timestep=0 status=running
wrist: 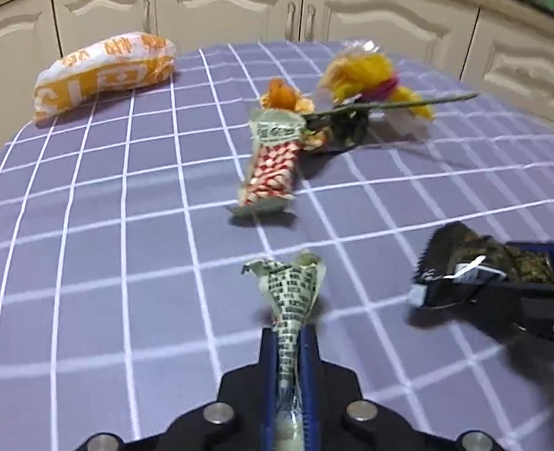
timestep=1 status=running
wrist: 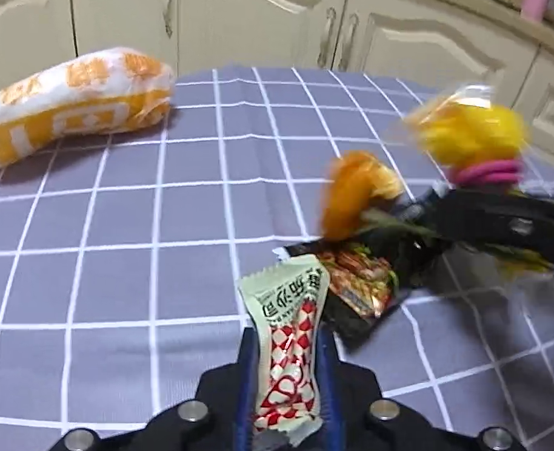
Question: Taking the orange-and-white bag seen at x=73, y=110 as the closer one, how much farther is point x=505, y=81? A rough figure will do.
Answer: about 46 centimetres

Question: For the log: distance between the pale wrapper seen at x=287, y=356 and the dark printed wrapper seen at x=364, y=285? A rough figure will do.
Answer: about 4 centimetres

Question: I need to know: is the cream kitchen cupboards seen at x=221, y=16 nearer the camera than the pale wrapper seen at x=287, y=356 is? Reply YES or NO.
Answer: NO

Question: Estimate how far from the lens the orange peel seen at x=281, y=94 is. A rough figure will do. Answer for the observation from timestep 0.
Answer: about 21 centimetres

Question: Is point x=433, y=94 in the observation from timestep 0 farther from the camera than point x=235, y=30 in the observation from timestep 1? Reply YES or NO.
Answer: NO

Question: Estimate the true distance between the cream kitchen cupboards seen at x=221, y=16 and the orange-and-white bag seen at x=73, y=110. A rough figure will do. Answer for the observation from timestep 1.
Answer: about 74 centimetres

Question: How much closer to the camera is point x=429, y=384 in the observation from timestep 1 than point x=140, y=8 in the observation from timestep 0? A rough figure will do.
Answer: 74 centimetres

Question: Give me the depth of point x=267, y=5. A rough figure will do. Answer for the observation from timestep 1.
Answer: about 72 centimetres

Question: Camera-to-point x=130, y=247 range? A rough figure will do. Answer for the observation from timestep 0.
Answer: about 17 centimetres

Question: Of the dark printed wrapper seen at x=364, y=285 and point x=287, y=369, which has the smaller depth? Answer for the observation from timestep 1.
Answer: point x=287, y=369

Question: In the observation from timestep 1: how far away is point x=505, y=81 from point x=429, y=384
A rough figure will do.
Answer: about 75 centimetres

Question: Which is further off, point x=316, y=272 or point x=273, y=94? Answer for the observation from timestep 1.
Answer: point x=273, y=94

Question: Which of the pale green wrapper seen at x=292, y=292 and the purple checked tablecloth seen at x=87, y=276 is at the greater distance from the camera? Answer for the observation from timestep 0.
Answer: the purple checked tablecloth

